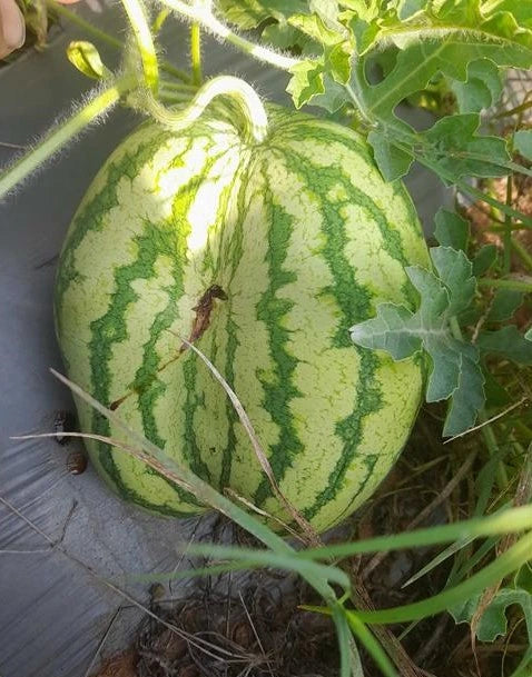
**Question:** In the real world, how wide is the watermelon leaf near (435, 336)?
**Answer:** Probably around 6.0 cm.

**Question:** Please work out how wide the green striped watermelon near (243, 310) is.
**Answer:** I'd say 19.6 cm.

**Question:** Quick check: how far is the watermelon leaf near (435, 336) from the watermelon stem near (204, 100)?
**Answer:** They're about 16.9 cm apart.

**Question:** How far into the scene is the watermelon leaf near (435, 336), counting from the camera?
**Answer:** Around 64.1 cm.

